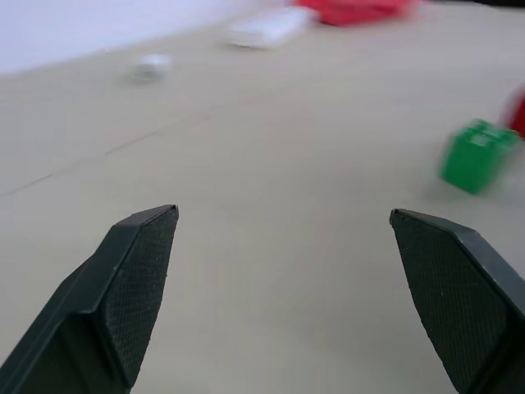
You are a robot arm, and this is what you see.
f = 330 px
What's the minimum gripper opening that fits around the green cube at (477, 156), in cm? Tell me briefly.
The real width of the green cube at (477, 156) is roughly 4.1cm.

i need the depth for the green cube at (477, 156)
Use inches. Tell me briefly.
The green cube at (477, 156) sits 9.0in from the camera.

